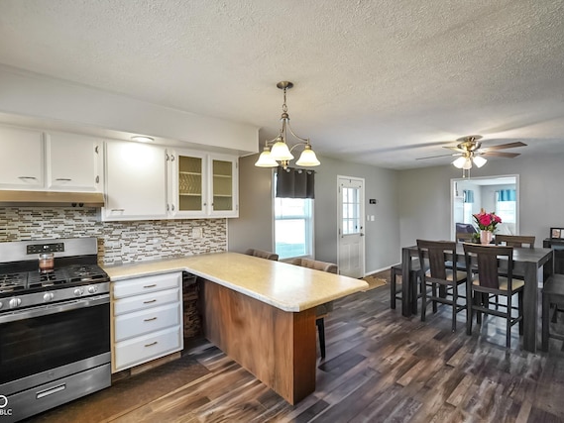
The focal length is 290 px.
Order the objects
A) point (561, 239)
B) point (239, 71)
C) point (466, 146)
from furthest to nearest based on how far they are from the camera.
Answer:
point (561, 239)
point (466, 146)
point (239, 71)

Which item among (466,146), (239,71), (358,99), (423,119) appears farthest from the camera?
(466,146)

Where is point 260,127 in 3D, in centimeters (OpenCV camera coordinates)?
(-25, -96, 330)

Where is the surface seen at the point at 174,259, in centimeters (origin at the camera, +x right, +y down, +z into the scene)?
(-118, 53, 322)

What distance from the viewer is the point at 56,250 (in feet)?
8.26

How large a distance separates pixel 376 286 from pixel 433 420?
3.31 meters

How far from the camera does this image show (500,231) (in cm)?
837

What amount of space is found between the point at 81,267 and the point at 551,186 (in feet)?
22.4

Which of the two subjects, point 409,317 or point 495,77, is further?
point 409,317

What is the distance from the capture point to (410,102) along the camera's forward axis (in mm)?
2586

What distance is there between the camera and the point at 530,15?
1.43 m

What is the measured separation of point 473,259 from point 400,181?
3.83 meters

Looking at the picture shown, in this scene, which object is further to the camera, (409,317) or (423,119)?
(409,317)

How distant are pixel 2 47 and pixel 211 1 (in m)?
1.39

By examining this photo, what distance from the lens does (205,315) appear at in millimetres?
3153

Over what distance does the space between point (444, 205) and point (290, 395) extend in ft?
17.9

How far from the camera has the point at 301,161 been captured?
219 centimetres

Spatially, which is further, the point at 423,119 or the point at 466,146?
the point at 466,146

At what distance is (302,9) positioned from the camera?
1.40 metres

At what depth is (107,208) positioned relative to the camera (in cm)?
259

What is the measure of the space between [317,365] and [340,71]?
2428mm

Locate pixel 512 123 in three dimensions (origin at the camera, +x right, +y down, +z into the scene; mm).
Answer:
(2513, -959, 3139)

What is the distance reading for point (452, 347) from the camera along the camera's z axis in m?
2.92
